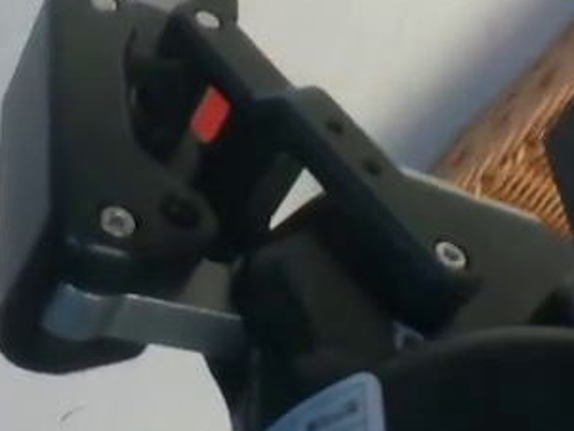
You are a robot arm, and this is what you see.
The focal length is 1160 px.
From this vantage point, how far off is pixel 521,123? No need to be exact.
Pixel 521,123 sits about 47 cm away.
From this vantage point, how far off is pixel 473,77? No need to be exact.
Pixel 473,77 sits about 52 cm away.
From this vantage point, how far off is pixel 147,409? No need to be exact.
Pixel 147,409 sits about 64 cm away.
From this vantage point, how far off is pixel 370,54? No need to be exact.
Pixel 370,54 sits about 50 cm away.
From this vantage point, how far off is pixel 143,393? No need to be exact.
Pixel 143,393 sits about 63 cm away.
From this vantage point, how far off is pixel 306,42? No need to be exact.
Pixel 306,42 sits about 49 cm away.
